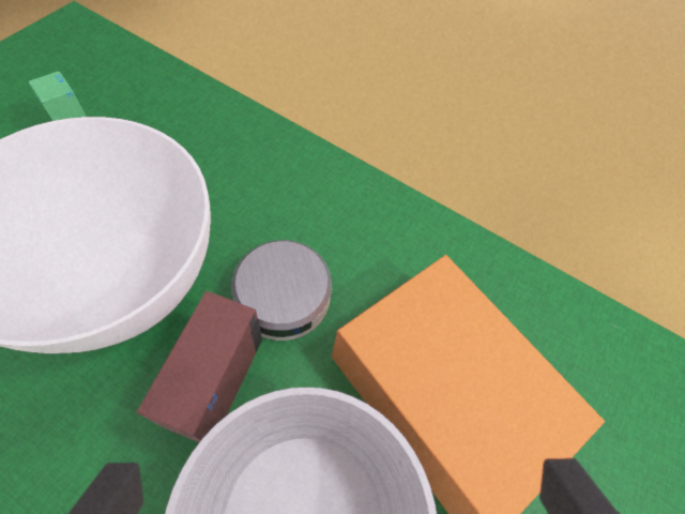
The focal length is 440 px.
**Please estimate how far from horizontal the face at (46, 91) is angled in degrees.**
~0 deg.

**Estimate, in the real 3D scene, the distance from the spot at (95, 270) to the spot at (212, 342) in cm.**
~16.6cm.

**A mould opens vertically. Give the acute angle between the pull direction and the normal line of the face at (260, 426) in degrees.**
~81 deg.

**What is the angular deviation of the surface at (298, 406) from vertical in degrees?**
~6 deg.

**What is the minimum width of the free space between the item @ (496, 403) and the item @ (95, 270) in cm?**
~11.1cm.

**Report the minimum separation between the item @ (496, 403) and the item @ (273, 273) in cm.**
~2.8cm.

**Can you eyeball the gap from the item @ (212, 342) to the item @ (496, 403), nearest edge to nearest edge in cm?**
~6.1cm.

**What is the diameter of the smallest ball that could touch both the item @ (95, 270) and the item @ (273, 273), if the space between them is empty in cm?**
~2.9cm.

